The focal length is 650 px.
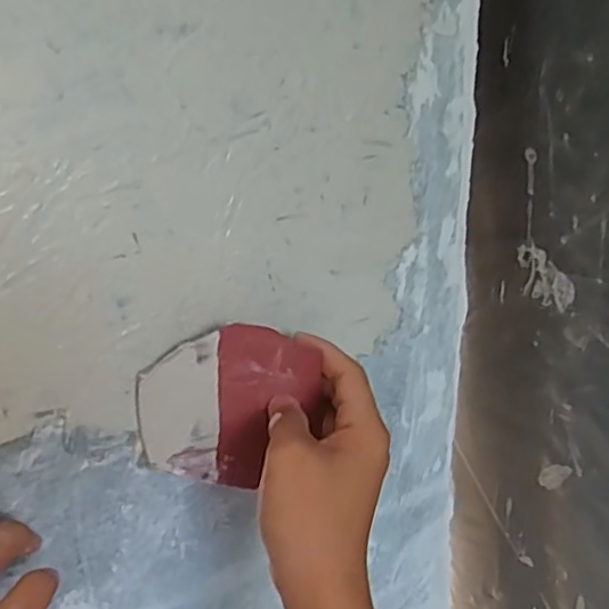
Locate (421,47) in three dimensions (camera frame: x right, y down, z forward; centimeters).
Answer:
(7.2, -15.8, 40.8)

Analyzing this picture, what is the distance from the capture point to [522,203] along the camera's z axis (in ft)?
1.60

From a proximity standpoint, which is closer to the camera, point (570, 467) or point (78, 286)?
point (78, 286)

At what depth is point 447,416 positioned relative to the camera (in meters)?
0.50

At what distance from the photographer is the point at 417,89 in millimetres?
413

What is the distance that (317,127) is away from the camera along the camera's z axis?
1.243 feet

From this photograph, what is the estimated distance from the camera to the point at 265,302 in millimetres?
385

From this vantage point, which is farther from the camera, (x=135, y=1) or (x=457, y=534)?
(x=457, y=534)

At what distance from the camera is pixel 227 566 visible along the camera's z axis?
0.41 m

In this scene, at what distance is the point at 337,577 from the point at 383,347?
184 millimetres

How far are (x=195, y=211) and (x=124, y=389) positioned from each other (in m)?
0.10

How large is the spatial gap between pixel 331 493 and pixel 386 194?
0.647ft

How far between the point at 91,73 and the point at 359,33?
0.16 meters

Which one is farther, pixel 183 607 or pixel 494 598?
pixel 494 598

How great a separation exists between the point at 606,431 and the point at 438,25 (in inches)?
12.41

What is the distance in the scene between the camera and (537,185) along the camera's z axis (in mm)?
473

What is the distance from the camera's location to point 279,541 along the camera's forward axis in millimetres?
303

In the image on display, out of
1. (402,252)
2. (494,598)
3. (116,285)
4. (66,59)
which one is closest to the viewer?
(66,59)

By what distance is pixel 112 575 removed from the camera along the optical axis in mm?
367

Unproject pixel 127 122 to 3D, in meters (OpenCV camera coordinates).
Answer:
(-0.085, -0.087, 0.319)

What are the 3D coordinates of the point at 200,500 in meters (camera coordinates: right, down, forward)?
(-0.063, 0.118, 0.391)

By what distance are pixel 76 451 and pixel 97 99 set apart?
0.577 feet

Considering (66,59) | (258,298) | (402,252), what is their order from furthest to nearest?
(402,252) → (258,298) → (66,59)
